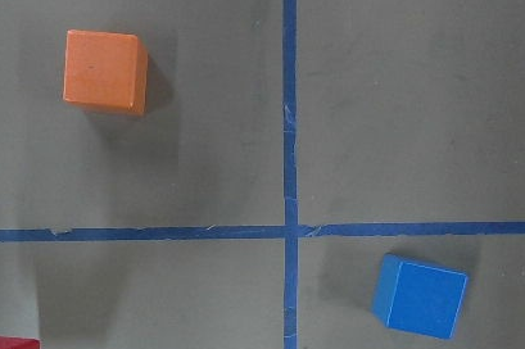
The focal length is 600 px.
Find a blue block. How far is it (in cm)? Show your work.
Location: (417, 298)
Edge pixels: (376, 288), (460, 306)
Apparent size = √((460 - 376)² + (306 - 288)²) = 86 px
Actual size ≈ 6.3 cm
Depth = focal length · actual size / apparent size = 600 · 6.3 / 86 = 44.0 cm
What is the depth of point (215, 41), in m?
0.454
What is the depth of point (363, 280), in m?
0.474
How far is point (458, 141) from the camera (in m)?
0.458
